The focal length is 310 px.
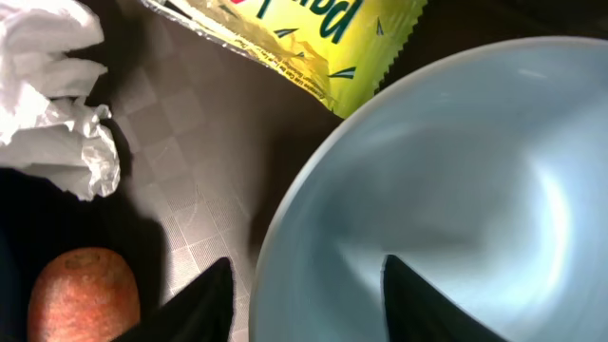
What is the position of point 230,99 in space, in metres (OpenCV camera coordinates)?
(-0.024, -0.024, 0.104)

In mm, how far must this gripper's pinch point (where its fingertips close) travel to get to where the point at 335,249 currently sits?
16

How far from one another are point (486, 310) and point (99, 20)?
0.547 feet

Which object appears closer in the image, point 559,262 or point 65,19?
point 65,19

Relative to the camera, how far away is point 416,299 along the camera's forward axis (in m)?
0.068

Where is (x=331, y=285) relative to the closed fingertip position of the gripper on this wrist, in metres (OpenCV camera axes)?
(0.010, 0.003, 0.005)

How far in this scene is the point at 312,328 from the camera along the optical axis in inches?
3.61

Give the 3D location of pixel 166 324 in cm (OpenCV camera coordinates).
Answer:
(-2.5, 2.9, 5.7)

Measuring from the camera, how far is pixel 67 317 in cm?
8.4

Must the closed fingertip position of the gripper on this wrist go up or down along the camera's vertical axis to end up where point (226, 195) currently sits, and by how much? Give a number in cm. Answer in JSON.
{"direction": "up", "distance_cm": 2.6}

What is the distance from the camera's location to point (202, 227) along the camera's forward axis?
10.9 cm

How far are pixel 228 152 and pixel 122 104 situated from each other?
1.52 inches

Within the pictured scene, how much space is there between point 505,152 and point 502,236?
0.031 m

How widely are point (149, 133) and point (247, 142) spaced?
33 millimetres

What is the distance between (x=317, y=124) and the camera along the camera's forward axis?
10.6cm

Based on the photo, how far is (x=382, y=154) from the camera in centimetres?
9.7

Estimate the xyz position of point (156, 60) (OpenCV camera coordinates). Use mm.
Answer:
(-48, -36, 101)

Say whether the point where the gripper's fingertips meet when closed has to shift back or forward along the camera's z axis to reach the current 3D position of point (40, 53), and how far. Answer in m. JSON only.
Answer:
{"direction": "back", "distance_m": 0.018}

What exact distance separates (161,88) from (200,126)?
1.8cm

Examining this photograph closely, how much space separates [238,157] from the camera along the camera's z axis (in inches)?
4.19

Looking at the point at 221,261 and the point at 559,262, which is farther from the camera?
the point at 559,262

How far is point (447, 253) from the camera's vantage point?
10.8 cm

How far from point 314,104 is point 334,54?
1.8cm

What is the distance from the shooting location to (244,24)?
9.2 cm
